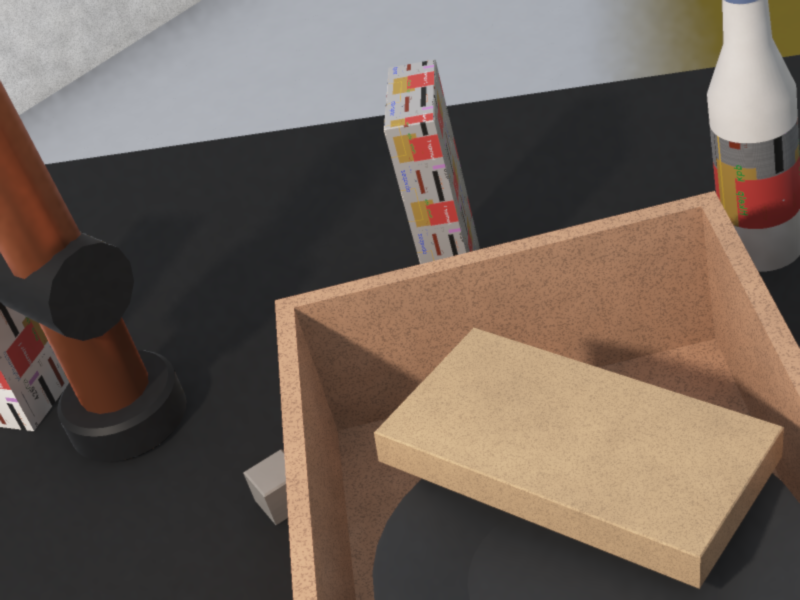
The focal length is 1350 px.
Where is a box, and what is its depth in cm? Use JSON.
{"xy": [585, 452], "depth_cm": 73.9}
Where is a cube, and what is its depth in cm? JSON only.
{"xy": [270, 486], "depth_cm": 89.8}
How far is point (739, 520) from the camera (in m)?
0.712
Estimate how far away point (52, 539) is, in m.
0.950
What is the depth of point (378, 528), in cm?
88.6
